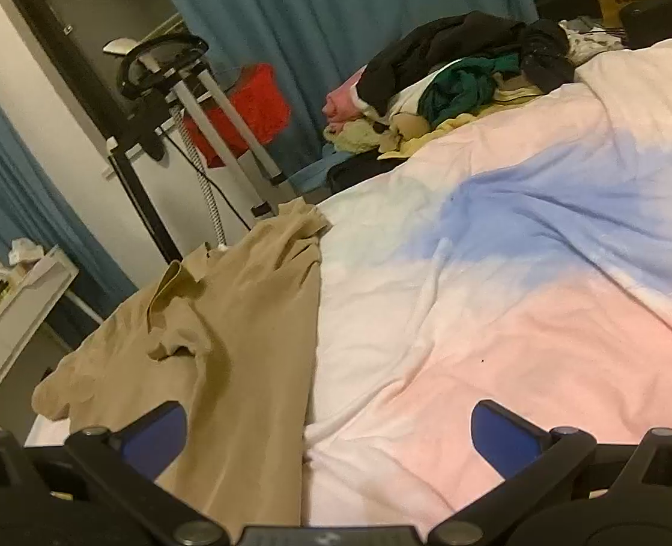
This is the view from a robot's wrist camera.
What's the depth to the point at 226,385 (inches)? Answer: Somewhere near 14.8 inches.
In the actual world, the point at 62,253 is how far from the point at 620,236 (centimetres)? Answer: Just about 187.9 centimetres.
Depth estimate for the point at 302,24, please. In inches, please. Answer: Maybe 51.7 inches.
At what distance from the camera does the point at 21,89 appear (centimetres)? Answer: I'd say 140.1 centimetres.
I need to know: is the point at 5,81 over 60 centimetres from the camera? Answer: Yes
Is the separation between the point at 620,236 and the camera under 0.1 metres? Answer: No
